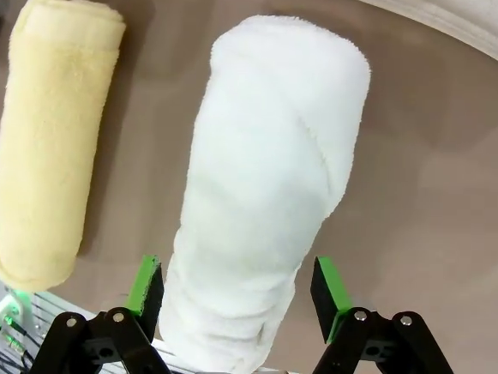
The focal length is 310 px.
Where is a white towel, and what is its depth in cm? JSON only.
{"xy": [280, 114], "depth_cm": 12.6}
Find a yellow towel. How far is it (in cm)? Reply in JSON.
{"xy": [65, 41], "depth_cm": 14.3}
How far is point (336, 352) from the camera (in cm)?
7.7
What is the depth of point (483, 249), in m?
0.210
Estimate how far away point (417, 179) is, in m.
0.203
